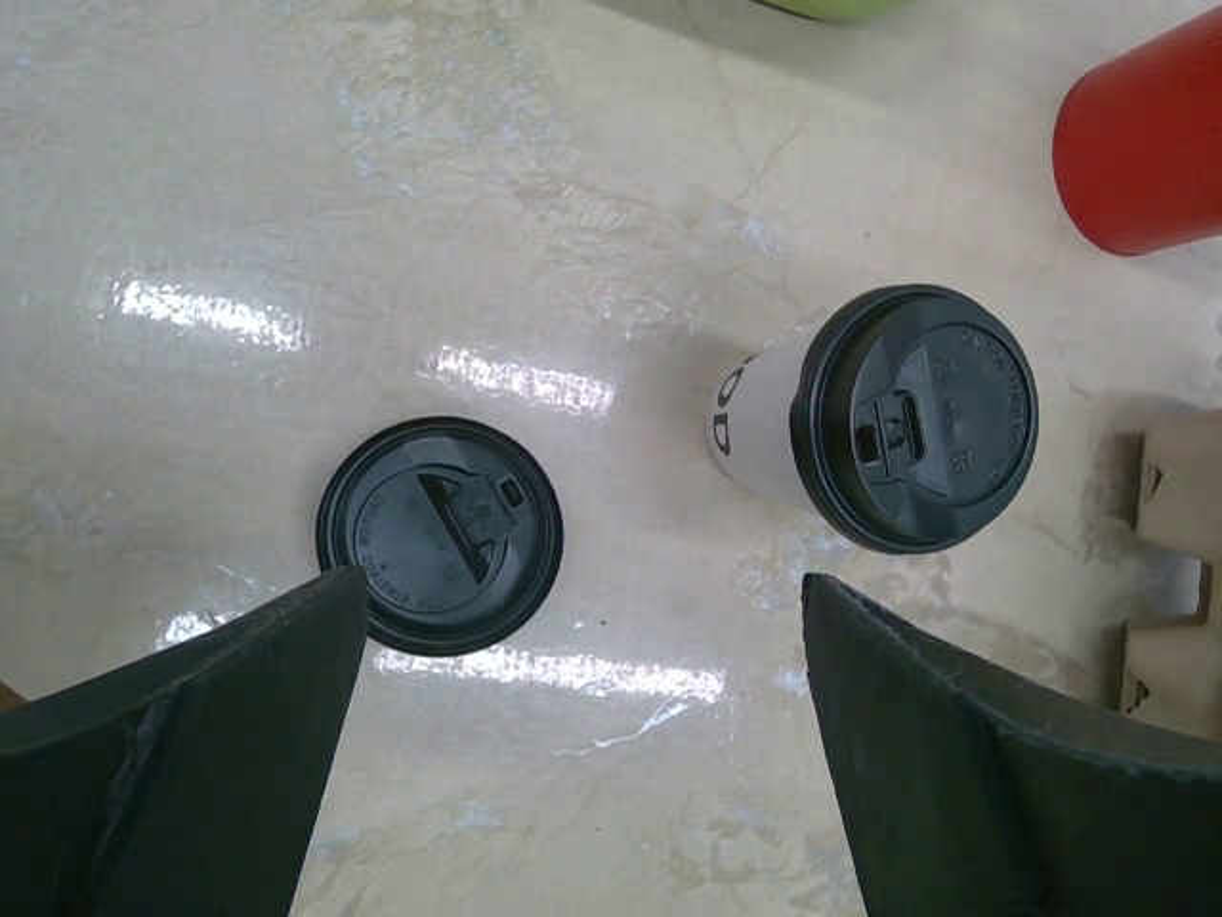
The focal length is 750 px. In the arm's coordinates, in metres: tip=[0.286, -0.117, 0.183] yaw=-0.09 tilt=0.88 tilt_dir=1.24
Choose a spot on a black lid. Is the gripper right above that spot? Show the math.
Black lid: at (443, 507)
Going straight down, the gripper lands at: (488, 525)
Gap right in the image ≈ -0.017 m
Gap up in the image ≈ 0.008 m
Image right, in the arm's axes = (cos(yaw), sin(yaw)) = (cos(-0.09), sin(-0.09)) = (0.996, -0.090)
Image up, in the arm's axes = (-sin(yaw), cos(yaw)) = (0.090, 0.996)
Move = gap right × image right + gap up × image up = -0.017 × (0.996, -0.090) + 0.008 × (0.090, 0.996) = (-0.016, 0.009) m
Target = tip + move = (0.286, -0.117) + (-0.016, 0.009) = (0.270, -0.108) m
Distance to move = √((-0.016)² + 0.009²) = 0.018 m
Lined up (within 0.02 m)? 0.018 < 0.02, so yes
